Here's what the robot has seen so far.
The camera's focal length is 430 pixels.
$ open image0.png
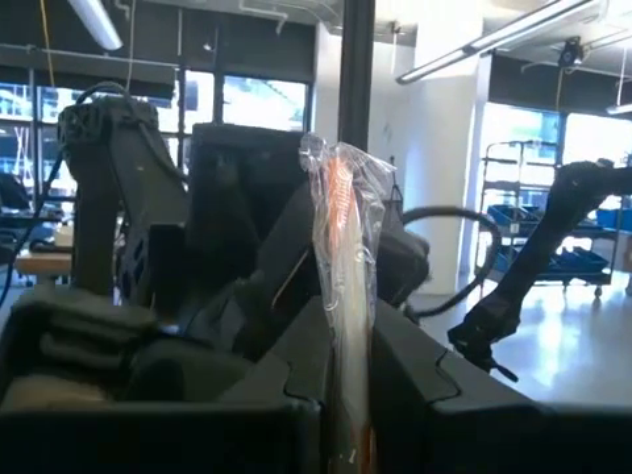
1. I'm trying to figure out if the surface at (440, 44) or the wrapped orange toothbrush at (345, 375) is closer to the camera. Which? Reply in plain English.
Closer: the wrapped orange toothbrush at (345, 375)
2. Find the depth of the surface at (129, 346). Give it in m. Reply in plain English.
It's 0.11 m away.
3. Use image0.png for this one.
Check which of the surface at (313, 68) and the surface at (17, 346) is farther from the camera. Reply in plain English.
That's the surface at (313, 68).
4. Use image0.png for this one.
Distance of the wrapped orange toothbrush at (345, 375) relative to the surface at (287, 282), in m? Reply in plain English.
Best guess: 0.07 m.
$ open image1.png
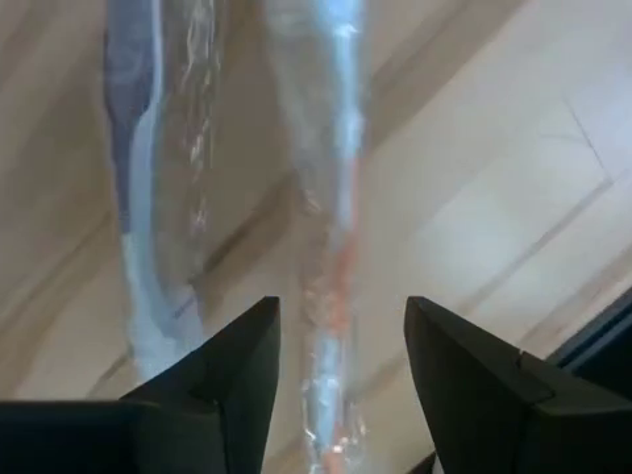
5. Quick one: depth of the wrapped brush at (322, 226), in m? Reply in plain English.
Estimated at 0.12 m.
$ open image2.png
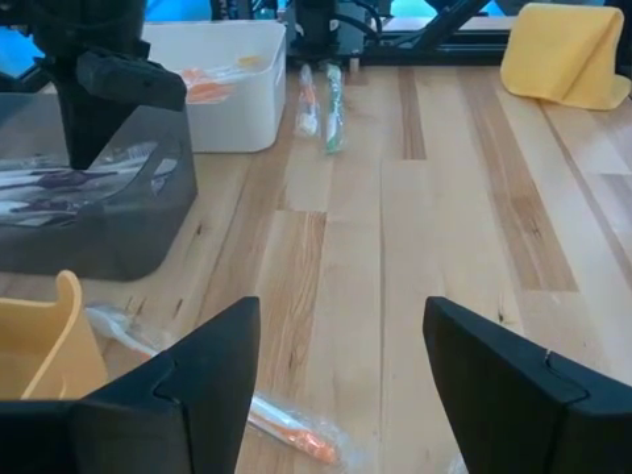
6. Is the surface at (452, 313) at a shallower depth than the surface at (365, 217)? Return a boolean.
True
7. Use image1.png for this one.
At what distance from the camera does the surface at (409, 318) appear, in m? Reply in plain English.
0.10 m, roughly.
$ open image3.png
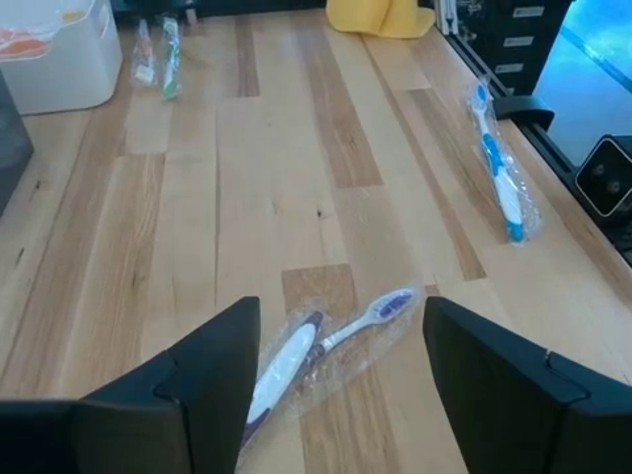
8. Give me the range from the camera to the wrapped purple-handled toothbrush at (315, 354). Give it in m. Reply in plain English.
Its depth is about 0.24 m.
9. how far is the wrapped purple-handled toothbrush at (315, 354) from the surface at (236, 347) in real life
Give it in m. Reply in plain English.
That's roughly 0.17 m.
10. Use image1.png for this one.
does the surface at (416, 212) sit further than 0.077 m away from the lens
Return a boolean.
True
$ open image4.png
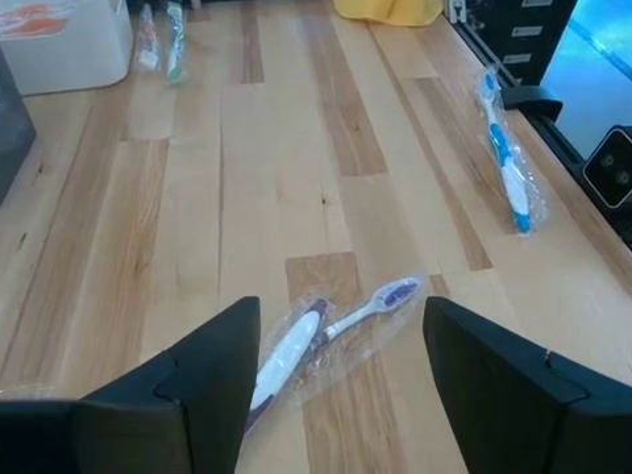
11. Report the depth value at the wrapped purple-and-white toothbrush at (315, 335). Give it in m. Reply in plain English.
About 0.24 m.
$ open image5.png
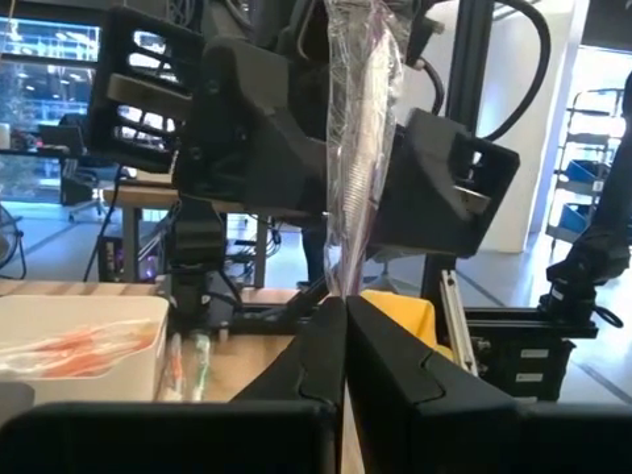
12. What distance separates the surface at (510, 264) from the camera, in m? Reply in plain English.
The depth is 3.93 m.
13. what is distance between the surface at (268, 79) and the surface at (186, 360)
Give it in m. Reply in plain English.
~0.45 m
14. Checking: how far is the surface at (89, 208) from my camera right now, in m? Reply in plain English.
Depth: 3.99 m.
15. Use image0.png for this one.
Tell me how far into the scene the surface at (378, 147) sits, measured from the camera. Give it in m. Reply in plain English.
The surface at (378, 147) sits about 4.69 m away.
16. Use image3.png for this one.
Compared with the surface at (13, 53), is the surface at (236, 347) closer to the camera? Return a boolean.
True
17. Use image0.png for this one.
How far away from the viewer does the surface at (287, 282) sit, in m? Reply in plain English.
Its depth is about 0.15 m.
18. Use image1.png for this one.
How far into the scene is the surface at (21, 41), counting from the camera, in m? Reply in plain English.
Roughly 0.08 m from the viewpoint.
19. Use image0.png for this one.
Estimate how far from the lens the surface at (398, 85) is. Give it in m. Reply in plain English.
Around 4.56 m.
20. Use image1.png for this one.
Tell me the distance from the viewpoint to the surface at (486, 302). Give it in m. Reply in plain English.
That's 0.15 m.
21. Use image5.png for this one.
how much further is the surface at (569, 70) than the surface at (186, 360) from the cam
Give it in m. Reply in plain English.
Roughly 3.46 m.
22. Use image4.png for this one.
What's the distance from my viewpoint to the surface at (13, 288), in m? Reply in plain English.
Approximately 0.27 m.
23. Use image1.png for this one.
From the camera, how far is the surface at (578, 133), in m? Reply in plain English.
Maybe 0.12 m.
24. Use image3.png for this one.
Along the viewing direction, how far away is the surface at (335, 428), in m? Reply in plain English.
Somewhere near 0.22 m.
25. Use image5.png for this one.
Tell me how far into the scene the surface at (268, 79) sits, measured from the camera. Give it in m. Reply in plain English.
Its depth is about 0.15 m.
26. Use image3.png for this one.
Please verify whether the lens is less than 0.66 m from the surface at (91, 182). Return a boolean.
True
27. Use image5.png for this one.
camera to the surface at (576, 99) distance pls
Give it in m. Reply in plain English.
Depth: 4.09 m.
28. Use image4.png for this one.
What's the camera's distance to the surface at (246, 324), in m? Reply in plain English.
0.09 m from the camera.
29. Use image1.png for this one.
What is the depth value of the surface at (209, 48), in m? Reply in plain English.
It's 0.09 m away.
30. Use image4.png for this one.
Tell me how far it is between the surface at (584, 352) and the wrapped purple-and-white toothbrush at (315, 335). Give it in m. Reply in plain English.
roughly 0.15 m
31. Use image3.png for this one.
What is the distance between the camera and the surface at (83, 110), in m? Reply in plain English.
It's 0.42 m away.
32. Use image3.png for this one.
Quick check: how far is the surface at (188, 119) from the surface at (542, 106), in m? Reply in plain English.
My estimate is 0.33 m.
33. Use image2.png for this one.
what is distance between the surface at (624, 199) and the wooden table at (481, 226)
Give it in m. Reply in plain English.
I get 0.13 m.
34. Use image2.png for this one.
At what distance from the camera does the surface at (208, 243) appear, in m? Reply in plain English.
I'd say 0.34 m.
